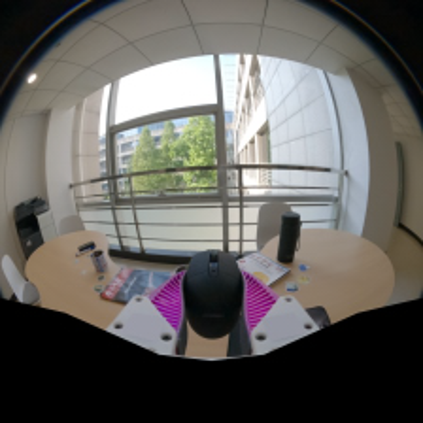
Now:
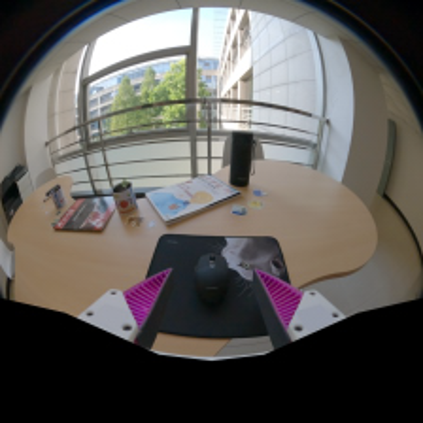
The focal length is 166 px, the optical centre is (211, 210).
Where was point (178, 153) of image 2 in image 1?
[210, 219]
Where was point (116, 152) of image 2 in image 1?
[147, 212]
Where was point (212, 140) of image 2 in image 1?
[244, 207]
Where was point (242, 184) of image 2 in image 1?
[289, 260]
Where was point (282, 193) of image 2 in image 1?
[321, 264]
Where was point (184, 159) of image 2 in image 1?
[216, 225]
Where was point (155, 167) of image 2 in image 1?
[187, 231]
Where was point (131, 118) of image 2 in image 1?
[163, 179]
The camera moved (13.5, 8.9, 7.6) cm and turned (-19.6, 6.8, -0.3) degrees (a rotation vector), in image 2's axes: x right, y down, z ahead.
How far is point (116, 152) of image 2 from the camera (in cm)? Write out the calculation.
In image 1: (147, 212)
Lens distortion: too large to triangulate
Depth by eye ≈ 165.6 cm
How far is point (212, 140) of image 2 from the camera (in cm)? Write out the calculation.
In image 1: (244, 207)
Lens distortion: too large to triangulate
Depth by eye ≈ 162.1 cm
